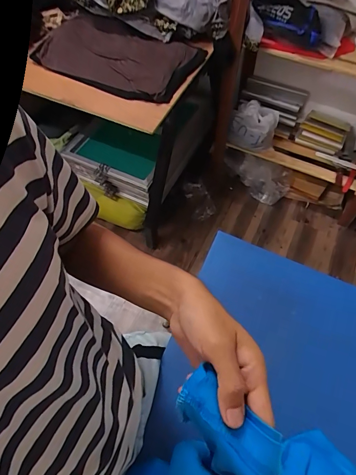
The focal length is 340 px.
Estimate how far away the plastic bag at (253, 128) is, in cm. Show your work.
Endpoints: (257, 100), (242, 148)
Physical size ≈ 23.8 cm
Apparent size = √((257 − 242)² + (148 − 100)²) = 50 px
Depth = focal length × physical size / apparent size = 340 × 23.8 / 50 = 161.8 cm
